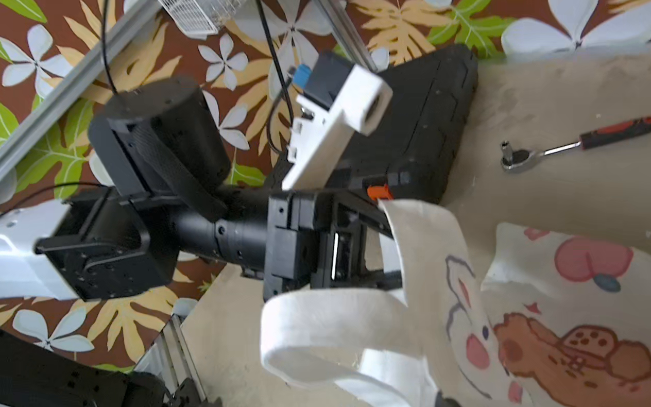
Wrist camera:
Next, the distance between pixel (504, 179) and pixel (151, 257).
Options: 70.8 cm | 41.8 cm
41.8 cm

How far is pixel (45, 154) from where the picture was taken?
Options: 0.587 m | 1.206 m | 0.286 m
0.587 m

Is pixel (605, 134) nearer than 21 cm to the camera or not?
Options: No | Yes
No

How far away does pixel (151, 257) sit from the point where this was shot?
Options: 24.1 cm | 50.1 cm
24.1 cm

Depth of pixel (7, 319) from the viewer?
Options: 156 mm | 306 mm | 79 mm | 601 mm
601 mm

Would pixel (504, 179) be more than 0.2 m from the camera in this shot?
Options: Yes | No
Yes

